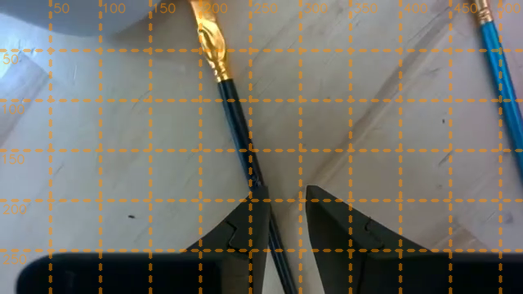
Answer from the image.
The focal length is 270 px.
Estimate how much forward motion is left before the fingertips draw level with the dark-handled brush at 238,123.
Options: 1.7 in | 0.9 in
0.9 in

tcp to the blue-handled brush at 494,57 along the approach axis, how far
0.9 in

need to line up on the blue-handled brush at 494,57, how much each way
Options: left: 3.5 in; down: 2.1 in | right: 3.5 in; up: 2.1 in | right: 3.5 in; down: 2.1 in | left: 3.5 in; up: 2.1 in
right: 3.5 in; up: 2.1 in

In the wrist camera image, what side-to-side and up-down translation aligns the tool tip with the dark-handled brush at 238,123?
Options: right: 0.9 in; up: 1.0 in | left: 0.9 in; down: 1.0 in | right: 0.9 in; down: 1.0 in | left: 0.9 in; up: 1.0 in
left: 0.9 in; up: 1.0 in

